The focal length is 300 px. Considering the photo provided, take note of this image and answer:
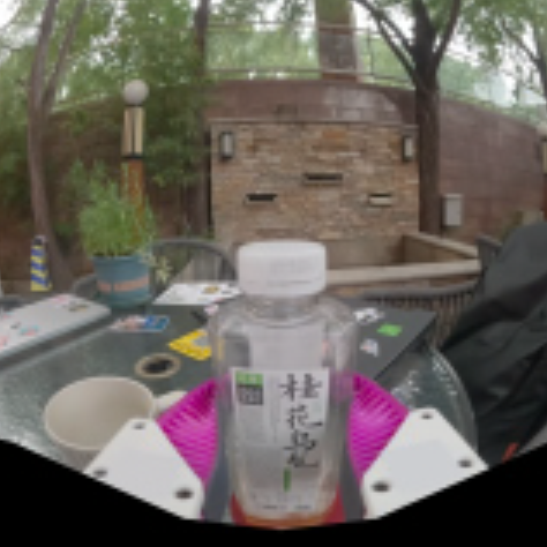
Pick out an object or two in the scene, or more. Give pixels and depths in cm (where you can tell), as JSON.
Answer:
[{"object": "round glass table", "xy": [413, 354]}, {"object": "stone wall", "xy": [316, 164], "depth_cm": 309.6}]

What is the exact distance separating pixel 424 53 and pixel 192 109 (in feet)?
8.918

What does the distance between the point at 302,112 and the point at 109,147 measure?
2.089 m

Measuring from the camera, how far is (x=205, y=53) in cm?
267.3

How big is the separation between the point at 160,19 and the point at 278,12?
1376mm

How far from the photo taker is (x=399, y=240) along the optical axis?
10.968 ft

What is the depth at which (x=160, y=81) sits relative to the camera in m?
2.355

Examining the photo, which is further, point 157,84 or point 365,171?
point 365,171

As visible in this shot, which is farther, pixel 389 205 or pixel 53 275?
pixel 389 205

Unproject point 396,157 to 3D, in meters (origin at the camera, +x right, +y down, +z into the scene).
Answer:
(1.416, -1.324, 3.102)

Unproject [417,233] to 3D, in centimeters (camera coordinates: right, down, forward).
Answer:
(167.3, -44.7, 322.9)

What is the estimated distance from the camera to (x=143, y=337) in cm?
51.1

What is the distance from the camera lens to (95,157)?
2.537m

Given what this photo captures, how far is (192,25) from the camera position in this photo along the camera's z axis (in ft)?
7.739

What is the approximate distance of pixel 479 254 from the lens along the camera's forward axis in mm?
1226

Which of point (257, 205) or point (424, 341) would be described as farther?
point (257, 205)

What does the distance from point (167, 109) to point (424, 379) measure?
2.958 m

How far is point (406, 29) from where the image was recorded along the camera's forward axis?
241.6cm
